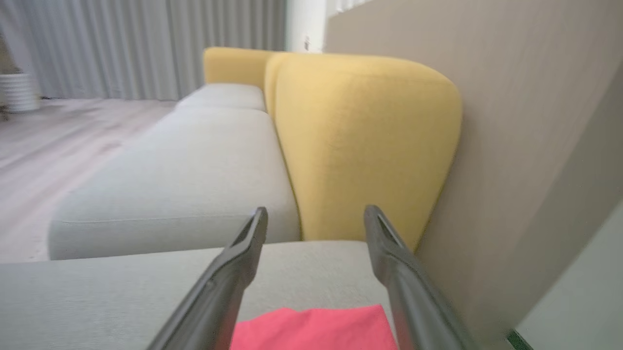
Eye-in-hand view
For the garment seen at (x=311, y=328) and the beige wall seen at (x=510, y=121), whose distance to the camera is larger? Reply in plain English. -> Given the garment seen at (x=311, y=328) and the beige wall seen at (x=510, y=121), the farther one from the lens is the beige wall.
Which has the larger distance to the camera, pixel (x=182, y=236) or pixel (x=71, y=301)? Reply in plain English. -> Of pixel (x=182, y=236) and pixel (x=71, y=301), the one with the larger depth is pixel (x=182, y=236).
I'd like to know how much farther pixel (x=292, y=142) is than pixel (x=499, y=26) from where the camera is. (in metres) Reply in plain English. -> Pixel (x=292, y=142) is more remote from the camera than pixel (x=499, y=26) by 0.372 m.
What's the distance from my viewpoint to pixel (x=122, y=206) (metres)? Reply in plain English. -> The photo places pixel (x=122, y=206) at a depth of 0.525 m.
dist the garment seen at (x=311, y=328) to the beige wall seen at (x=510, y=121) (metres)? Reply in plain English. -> In the real scene, the garment seen at (x=311, y=328) and the beige wall seen at (x=510, y=121) are separated by 0.485 m, point to point.
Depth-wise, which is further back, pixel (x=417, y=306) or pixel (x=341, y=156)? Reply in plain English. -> Measured from the camera, the farther of pixel (x=417, y=306) and pixel (x=341, y=156) is pixel (x=341, y=156).
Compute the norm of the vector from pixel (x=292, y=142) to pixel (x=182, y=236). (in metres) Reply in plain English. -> The Euclidean distance from pixel (x=292, y=142) to pixel (x=182, y=236) measures 0.446 m.
